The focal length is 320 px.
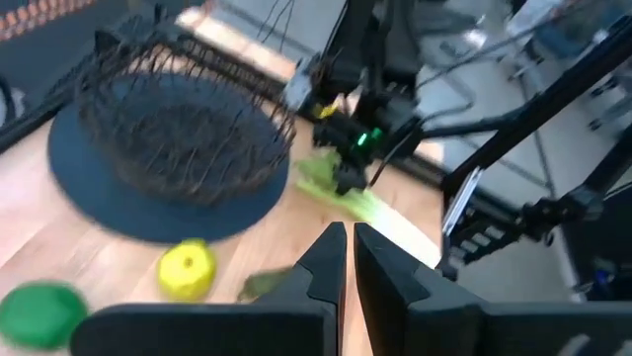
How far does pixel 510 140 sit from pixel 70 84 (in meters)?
0.790

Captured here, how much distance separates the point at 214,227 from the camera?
493mm

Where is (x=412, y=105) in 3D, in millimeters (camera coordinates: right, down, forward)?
(138, -111, 468)

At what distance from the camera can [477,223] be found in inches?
31.10

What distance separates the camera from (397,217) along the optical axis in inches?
24.58

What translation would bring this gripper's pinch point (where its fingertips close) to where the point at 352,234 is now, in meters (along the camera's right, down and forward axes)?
(0.050, 0.077, 0.460)

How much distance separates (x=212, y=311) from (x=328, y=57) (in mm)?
649

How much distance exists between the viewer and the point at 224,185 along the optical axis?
43.9 centimetres

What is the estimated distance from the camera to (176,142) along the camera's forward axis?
0.547 metres

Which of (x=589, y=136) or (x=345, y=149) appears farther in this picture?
(x=589, y=136)

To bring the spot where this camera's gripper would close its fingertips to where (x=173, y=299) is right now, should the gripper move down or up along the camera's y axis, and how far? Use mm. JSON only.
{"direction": "down", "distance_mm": 136}

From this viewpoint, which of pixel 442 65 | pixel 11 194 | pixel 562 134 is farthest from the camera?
pixel 562 134

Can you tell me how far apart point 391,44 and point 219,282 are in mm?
423

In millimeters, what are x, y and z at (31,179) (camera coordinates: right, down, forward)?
(-394, -2, 433)

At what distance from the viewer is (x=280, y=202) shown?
0.572 metres

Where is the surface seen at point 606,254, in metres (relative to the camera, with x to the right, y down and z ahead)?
(1.811, 0.462, 1.985)

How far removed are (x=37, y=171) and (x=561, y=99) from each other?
0.819 m

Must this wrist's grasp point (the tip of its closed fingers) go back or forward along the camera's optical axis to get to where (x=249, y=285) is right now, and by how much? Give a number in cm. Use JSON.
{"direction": "forward", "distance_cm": 33.6}

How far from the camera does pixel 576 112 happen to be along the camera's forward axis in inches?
164.82

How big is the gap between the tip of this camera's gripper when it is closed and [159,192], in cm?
39.7

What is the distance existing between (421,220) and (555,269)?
204.0 centimetres

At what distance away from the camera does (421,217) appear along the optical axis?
0.690 metres

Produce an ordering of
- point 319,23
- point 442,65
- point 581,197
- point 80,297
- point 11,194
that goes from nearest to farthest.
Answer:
point 80,297 < point 11,194 < point 581,197 < point 442,65 < point 319,23

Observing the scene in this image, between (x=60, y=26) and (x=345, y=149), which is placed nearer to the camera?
(x=345, y=149)

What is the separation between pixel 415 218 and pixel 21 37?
2030mm

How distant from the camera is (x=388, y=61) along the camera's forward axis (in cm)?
46.2

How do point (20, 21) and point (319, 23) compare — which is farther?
point (319, 23)
